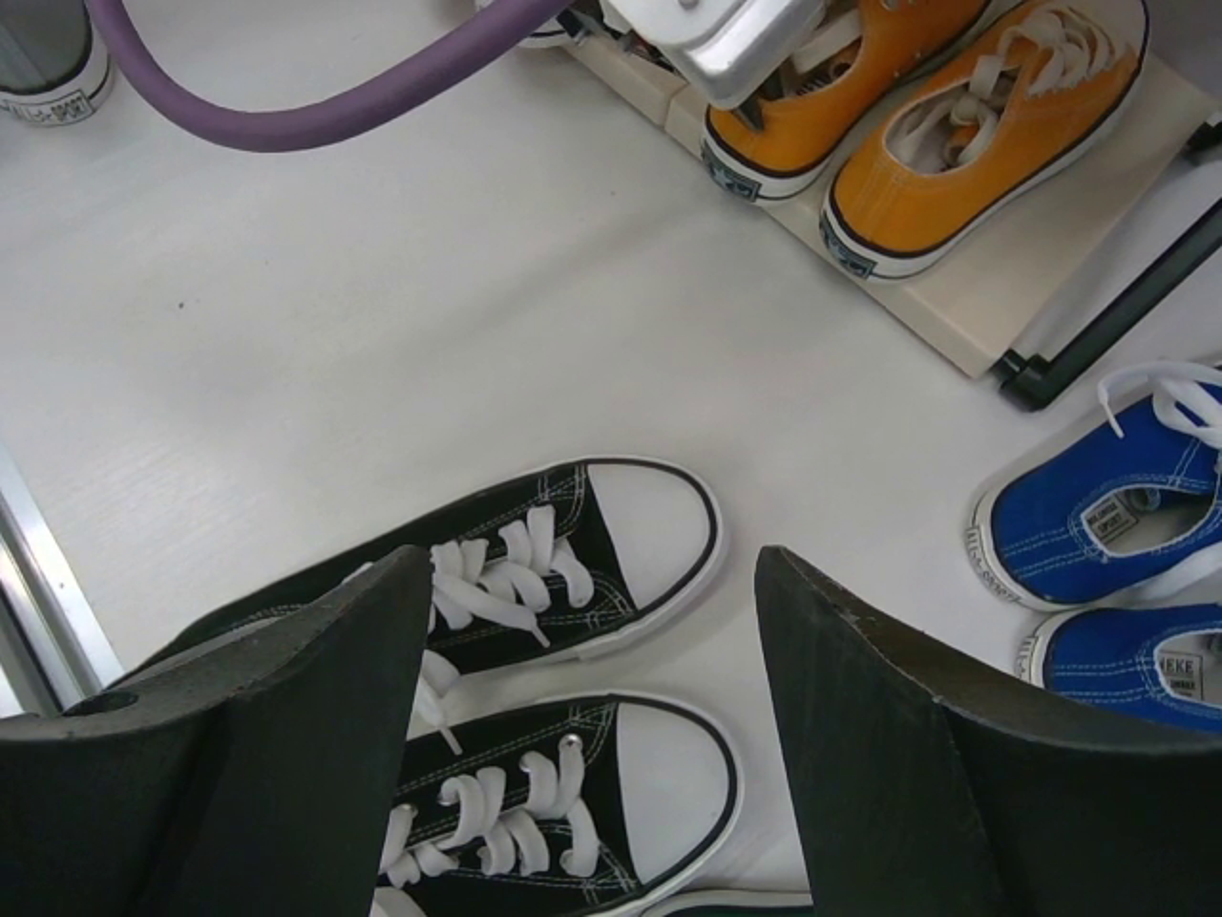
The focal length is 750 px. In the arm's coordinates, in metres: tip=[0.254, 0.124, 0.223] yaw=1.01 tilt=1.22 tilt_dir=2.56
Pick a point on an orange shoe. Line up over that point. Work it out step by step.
Orange shoe: at (1024, 104)
Where the gripper would land: (563, 654)
Error right in the picture ≈ 0.211 m
Error up in the picture ≈ 0.251 m
Picture right, in the arm's axes = (cos(yaw), sin(yaw)) = (cos(1.01), sin(1.01)) = (0.532, 0.847)
Picture up, in the arm's axes = (-sin(yaw), cos(yaw)) = (-0.847, 0.532)
Move = error right × picture right + error up × picture up = 0.211 × (0.532, 0.847) + 0.251 × (-0.847, 0.532) = (-0.100, 0.312) m
Goal = tip + move = (0.254, 0.124) + (-0.100, 0.312) = (0.154, 0.436) m
Length of the move = √((-0.100)² + 0.312²) = 0.328 m
Lined up before the move (within 0.02 m)? 0.328 ≥ 0.02, so no
